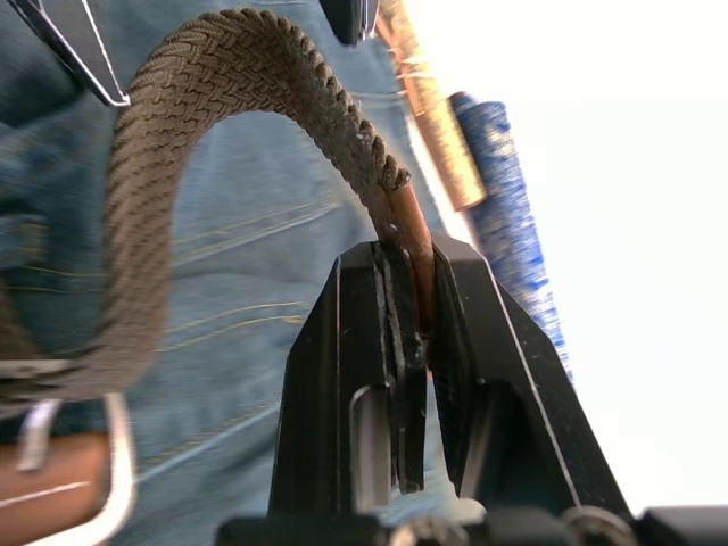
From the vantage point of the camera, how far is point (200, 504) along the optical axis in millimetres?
154

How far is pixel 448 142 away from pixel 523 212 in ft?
0.434

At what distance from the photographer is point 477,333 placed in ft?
0.213

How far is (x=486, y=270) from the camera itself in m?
0.075

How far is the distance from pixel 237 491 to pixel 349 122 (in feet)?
0.484

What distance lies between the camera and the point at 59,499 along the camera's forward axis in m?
0.110

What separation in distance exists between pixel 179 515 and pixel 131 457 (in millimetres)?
27

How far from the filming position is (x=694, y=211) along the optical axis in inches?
20.78

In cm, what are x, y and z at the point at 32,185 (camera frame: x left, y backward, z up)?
(10.1, -13.5, 2.5)

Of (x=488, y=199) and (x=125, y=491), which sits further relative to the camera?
(x=488, y=199)

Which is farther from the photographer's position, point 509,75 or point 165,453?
point 509,75

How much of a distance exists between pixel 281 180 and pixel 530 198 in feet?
1.427

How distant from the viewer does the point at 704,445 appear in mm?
535

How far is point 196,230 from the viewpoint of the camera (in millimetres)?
195

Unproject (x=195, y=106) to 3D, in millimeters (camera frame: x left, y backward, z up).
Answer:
(43, -114, 41)

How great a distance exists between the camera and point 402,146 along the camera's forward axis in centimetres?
47.2

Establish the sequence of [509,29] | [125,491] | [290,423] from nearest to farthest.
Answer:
[290,423]
[125,491]
[509,29]

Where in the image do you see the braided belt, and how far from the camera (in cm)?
[217, 102], 11.8 cm
